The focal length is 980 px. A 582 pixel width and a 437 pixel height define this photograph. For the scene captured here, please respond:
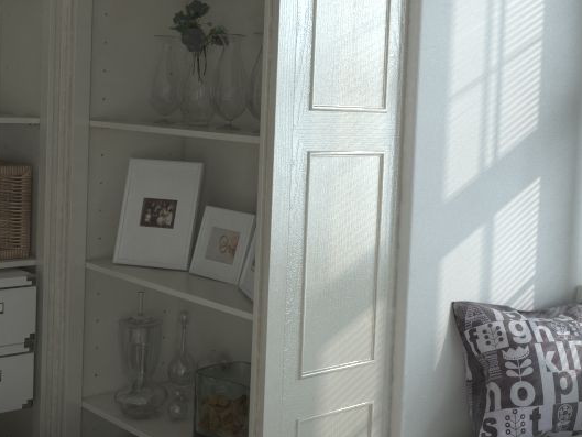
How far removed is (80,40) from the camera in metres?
2.78

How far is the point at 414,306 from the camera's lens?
2.40m

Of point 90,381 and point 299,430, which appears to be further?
point 90,381

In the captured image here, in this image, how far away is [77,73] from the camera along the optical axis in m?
2.79

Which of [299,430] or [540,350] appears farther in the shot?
[540,350]

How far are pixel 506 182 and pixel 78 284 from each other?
125 centimetres

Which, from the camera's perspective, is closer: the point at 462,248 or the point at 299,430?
the point at 299,430

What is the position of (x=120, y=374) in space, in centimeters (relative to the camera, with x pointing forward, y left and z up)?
(303, 51, -47)

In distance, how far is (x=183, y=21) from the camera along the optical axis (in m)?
2.69

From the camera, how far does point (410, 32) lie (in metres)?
2.32

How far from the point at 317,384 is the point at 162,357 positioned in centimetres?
96

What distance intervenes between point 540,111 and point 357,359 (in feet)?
2.87

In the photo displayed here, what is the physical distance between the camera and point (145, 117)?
2.97 meters

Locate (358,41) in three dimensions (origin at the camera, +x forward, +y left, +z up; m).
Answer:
(2.23, -0.15, 0.41)

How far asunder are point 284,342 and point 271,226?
268mm

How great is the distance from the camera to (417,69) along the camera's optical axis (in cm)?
231

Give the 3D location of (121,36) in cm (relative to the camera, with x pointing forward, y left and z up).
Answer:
(289, 50, 53)

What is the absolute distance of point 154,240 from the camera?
9.27 ft

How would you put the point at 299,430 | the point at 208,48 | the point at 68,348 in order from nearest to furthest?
the point at 299,430
the point at 208,48
the point at 68,348

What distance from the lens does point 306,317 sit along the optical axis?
7.32 ft

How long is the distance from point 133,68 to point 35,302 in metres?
0.73

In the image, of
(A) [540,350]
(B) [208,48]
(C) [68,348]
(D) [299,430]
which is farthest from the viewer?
(C) [68,348]

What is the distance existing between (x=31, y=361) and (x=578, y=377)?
151cm
